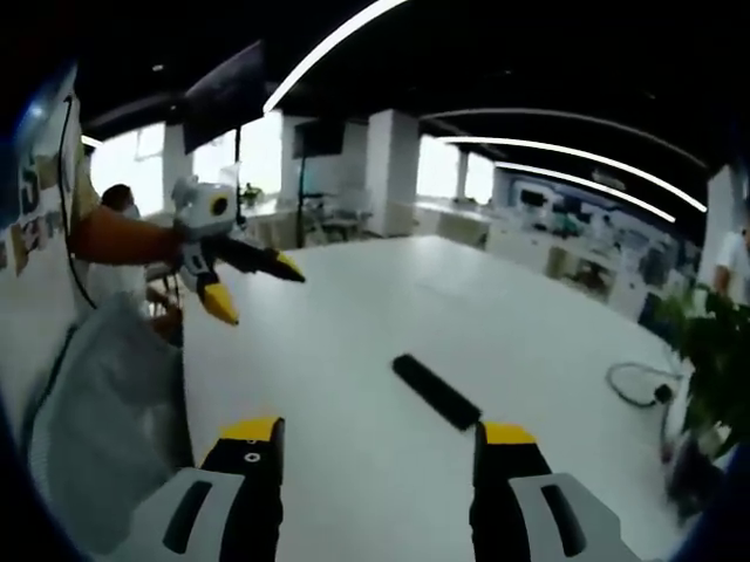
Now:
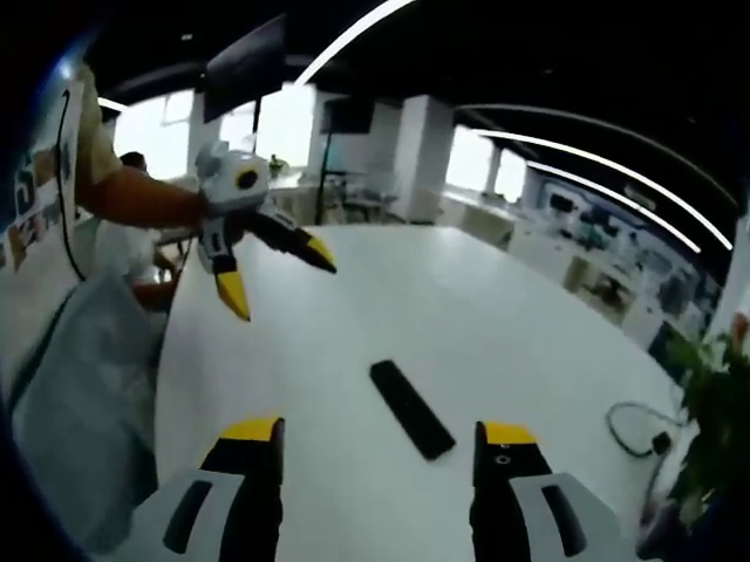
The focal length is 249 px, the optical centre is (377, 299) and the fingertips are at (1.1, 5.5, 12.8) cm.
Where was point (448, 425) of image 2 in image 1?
[471, 402]
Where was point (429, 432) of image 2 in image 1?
[457, 408]
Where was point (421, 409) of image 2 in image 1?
[445, 390]
